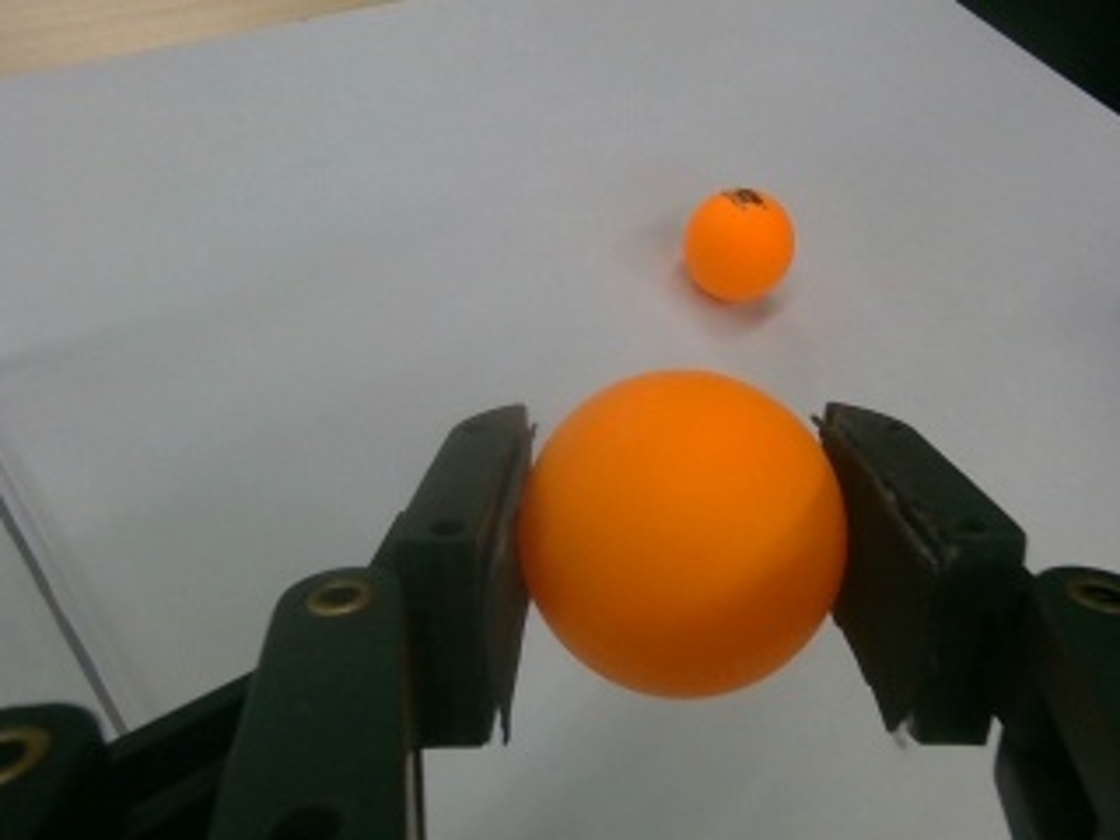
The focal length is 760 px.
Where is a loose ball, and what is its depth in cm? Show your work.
Pixel: (736, 239)
Edges: (684, 246), (796, 246)
Apparent size = 796 - 684 = 112 px
Real size ≈ 3.9 cm
Distance = focal length · real size / apparent size = 760 · 3.9 / 112 = 26.5 cm
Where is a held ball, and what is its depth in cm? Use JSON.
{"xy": [684, 526], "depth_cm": 6.9}
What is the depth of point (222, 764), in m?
0.063
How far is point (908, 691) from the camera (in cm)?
7.3
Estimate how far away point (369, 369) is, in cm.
23.6
